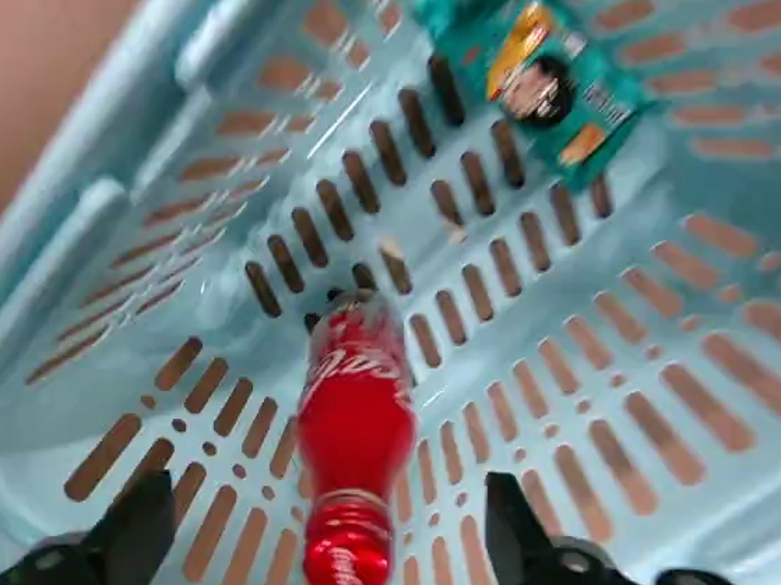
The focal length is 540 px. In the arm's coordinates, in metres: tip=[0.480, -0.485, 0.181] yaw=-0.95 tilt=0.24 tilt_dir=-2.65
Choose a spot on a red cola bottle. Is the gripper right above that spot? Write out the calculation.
Red cola bottle: pixel (352, 476)
Where the gripper would land: (349, 374)
Offset right in the image ≈ 0.005 m
Offset up in the image ≈ -0.013 m
Image right, in the arm's axes = (cos(yaw), sin(yaw)) = (cos(-0.95), sin(-0.95)) = (0.582, -0.813)
Image up, in the arm's axes = (-sin(yaw), cos(yaw)) = (0.813, 0.582)
Move = offset right · image right + offset up · image up = 0.005 · (0.582, -0.813) + (-0.013) · (0.813, 0.582) = (-0.008, -0.012) m
New position = tip + move = (0.480, -0.485) + (-0.008, -0.012) = (0.472, -0.497) m
Length of the move = √((-0.008)² + (-0.012)²) = 0.014 m
Lined up (within 0.02 m)? 0.014 < 0.02, so yes
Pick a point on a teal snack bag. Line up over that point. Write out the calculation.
Teal snack bag: pixel (534, 64)
Where the gripper would land: (349, 374)
Offset right in the image ≈ 0.083 m
Offset up in the image ≈ 0.119 m
Image right, in the arm's axes = (cos(yaw), sin(yaw)) = (cos(-0.95), sin(-0.95)) = (0.582, -0.813)
Image up, in the arm's axes = (-sin(yaw), cos(yaw)) = (0.813, 0.582)
Move = offset right · image right + offset up · image up = 0.083 · (0.582, -0.813) + 0.119 · (0.813, 0.582) = (0.145, 0.002) m
New position = tip + move = (0.480, -0.485) + (0.145, 0.002) = (0.625, -0.483) m
Length of the move = √(0.145² + 0.002²) = 0.145 m
Lined up to begin with (within 0.02 m)? 0.145 ≥ 0.02, so no
